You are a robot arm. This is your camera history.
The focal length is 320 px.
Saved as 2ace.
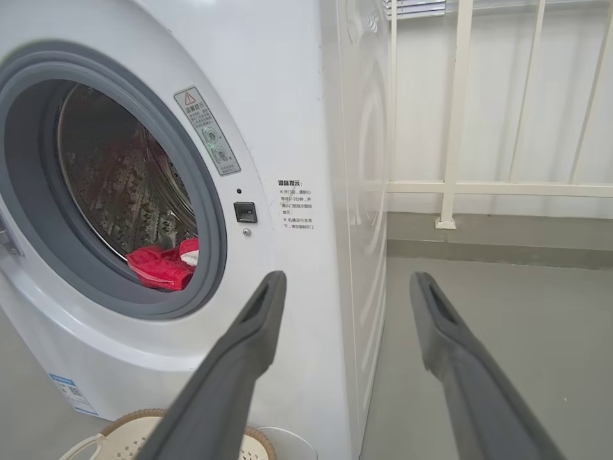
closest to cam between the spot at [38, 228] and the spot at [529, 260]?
The spot at [38, 228]
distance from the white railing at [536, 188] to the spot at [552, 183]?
2.6 inches
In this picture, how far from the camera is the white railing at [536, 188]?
41.8 inches
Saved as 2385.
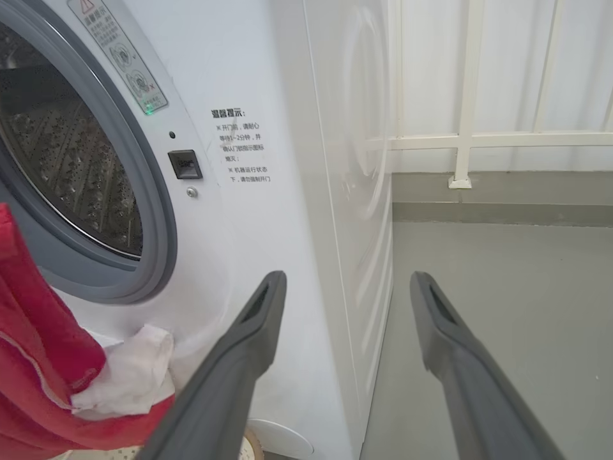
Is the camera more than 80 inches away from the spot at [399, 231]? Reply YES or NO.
NO
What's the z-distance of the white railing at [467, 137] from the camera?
41.1 inches
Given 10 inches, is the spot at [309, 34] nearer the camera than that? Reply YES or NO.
YES
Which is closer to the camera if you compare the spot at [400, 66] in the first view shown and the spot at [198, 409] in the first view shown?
The spot at [198, 409] in the first view shown
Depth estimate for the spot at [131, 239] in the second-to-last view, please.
27.6 inches
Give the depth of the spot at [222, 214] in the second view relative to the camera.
10.5 inches
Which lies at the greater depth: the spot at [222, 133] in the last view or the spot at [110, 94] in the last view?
The spot at [110, 94] in the last view
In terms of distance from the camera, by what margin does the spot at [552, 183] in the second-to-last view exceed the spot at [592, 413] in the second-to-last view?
21.6 inches
